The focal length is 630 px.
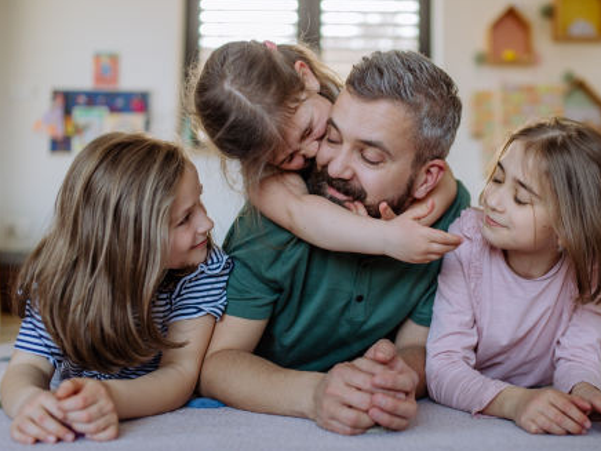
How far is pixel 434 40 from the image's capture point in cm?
406

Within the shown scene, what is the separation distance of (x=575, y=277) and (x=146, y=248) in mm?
745

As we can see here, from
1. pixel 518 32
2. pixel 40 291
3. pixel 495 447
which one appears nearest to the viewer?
pixel 495 447

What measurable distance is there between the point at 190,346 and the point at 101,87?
3283 mm

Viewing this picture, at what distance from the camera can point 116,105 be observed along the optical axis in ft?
13.1

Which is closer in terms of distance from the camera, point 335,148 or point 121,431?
point 121,431

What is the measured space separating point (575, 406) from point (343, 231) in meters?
0.44

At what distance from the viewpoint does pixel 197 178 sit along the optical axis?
111 cm

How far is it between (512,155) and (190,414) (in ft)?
2.32

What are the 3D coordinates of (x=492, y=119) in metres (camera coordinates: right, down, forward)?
(1.21, -0.67, 3.89)

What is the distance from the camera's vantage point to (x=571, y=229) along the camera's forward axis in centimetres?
103

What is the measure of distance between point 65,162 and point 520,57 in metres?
2.90

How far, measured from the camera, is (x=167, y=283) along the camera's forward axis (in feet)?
3.67

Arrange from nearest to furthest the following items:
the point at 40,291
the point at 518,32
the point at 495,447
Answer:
the point at 495,447 < the point at 40,291 < the point at 518,32

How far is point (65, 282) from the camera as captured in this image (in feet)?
3.23

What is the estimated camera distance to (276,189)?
3.90 ft

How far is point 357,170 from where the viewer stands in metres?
1.13

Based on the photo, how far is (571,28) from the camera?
3860 millimetres

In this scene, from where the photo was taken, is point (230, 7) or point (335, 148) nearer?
point (335, 148)

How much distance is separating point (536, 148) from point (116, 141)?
715 mm

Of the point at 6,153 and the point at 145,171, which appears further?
the point at 6,153

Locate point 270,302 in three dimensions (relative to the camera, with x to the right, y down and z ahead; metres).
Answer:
(-0.05, 0.14, 1.15)

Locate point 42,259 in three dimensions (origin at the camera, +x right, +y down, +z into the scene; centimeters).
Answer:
(-40, 5, 102)
